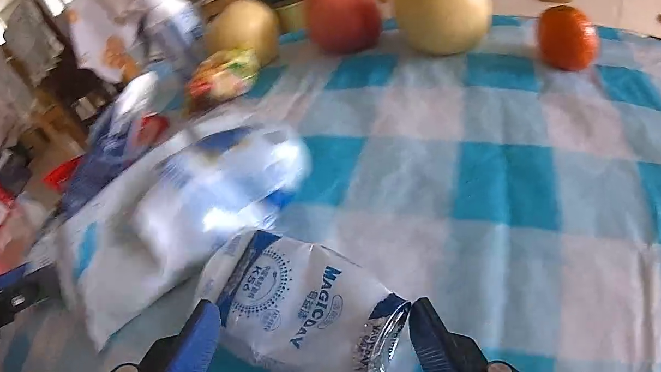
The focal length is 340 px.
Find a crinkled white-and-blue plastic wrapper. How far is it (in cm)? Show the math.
Location: (298, 307)
Opposite edges: (280, 369), (320, 245)
Apparent size = sqrt((320 - 280)^2 + (369 - 245)^2) = 130 px
Real size: about 4.8 cm
Depth = focal length * real size / apparent size = 340 * 4.8 / 130 = 12.6 cm
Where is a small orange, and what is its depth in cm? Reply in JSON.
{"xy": [568, 39], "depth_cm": 16.3}
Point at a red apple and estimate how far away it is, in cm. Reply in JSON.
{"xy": [343, 19], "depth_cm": 25.3}
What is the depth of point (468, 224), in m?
0.145
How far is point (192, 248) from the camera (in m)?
0.162
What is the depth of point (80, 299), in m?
0.165
